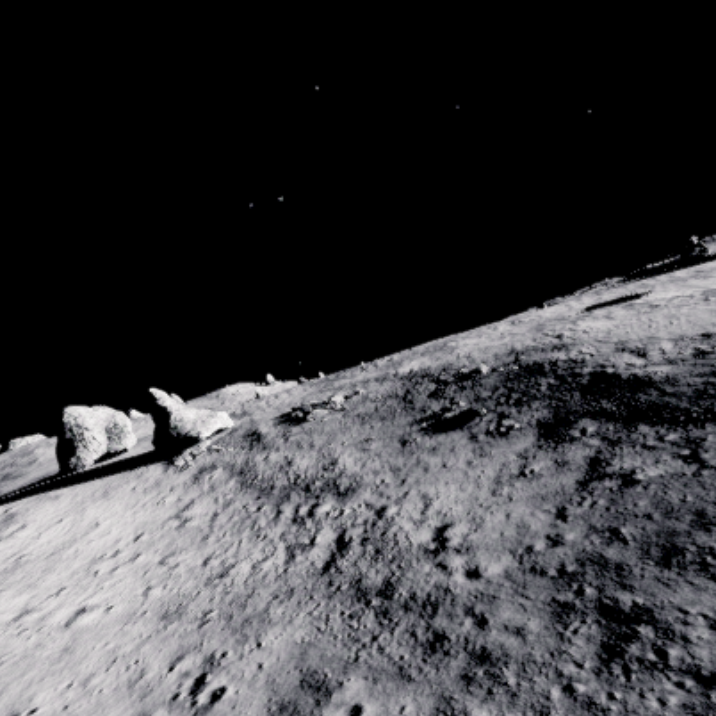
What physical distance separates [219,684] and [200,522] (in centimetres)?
1723

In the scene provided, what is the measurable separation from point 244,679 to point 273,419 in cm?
3447

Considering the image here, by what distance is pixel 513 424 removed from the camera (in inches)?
1230

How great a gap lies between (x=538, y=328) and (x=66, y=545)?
41.8 m

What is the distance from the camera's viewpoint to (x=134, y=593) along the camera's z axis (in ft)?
76.7

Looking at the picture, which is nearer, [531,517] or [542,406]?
[531,517]

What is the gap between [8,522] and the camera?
124 feet

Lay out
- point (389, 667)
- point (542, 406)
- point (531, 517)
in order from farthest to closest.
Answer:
point (542, 406)
point (531, 517)
point (389, 667)

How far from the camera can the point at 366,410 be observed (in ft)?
143

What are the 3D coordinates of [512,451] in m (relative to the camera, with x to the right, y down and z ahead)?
(6.98, 4.46, 27.92)

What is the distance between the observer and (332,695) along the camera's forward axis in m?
12.7

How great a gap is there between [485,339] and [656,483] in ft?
125

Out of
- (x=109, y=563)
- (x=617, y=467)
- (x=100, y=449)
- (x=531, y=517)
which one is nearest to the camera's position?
(x=531, y=517)

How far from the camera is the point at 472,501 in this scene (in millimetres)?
23791

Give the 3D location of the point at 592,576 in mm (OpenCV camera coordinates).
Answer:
(5574, 5363, 14793)

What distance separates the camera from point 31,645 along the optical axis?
19.9 meters

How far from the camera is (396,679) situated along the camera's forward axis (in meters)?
12.7

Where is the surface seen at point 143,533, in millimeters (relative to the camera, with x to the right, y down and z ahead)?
(-12290, 10077, 30948)

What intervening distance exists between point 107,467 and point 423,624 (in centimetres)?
4167

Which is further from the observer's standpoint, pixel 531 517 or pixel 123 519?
pixel 123 519

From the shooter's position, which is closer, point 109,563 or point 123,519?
point 109,563

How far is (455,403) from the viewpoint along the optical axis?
38217 mm

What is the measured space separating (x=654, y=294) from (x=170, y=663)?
2134 inches
